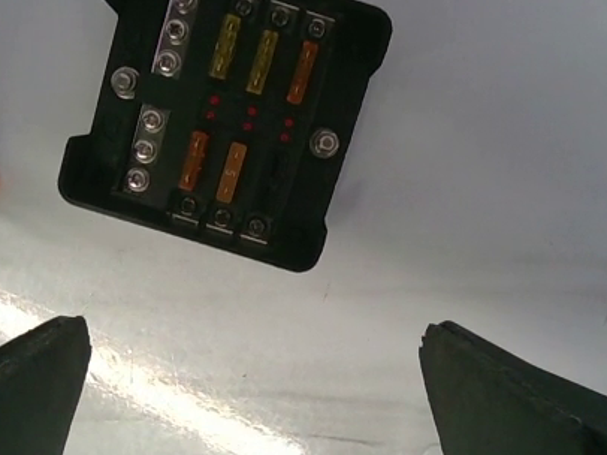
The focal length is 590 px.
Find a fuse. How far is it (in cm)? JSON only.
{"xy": [269, 39], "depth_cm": 17.9}
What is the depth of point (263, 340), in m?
0.232
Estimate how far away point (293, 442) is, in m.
0.239
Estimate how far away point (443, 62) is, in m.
0.211
